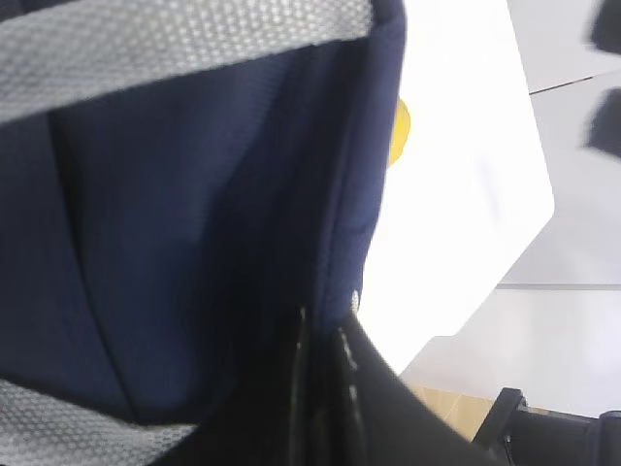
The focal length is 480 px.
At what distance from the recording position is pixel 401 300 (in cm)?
46.7

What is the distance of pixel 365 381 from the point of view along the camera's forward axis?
8.3cm

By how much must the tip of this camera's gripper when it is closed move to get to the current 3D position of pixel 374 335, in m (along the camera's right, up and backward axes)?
(0.055, -0.075, -0.312)

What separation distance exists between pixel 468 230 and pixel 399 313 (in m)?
0.173

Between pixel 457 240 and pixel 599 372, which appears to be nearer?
pixel 457 240

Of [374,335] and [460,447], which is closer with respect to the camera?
[460,447]

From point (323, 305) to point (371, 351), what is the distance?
0.77 inches

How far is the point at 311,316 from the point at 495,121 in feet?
2.035

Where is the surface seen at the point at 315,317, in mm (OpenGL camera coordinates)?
(1, -23, -110)

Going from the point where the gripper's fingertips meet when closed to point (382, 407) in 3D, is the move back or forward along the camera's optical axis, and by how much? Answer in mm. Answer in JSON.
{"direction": "back", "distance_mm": 45}

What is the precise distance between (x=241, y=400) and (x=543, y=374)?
44.29 inches

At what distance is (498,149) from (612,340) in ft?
1.715

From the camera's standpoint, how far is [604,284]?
0.882 m

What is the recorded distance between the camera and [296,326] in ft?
0.339

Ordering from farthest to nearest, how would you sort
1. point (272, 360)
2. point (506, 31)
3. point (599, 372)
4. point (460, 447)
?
point (599, 372) > point (506, 31) > point (272, 360) > point (460, 447)

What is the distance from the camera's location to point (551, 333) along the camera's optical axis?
97.9 cm

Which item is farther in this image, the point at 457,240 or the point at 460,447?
the point at 457,240

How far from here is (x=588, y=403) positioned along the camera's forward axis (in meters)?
1.003

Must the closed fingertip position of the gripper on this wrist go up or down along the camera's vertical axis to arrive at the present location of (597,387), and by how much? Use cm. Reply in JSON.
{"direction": "down", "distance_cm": 31.5}

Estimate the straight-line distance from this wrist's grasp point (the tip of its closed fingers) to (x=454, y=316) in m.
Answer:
0.455

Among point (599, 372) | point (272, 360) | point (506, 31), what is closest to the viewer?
point (272, 360)

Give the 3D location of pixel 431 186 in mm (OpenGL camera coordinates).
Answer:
(131, 33, -522)

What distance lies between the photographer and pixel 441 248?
52.8 centimetres

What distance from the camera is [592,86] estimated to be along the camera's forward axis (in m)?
0.725

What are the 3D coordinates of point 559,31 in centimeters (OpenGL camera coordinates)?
(36.7, 27.4, -71.3)

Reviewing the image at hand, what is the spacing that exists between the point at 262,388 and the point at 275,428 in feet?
0.041

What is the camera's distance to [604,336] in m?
0.919
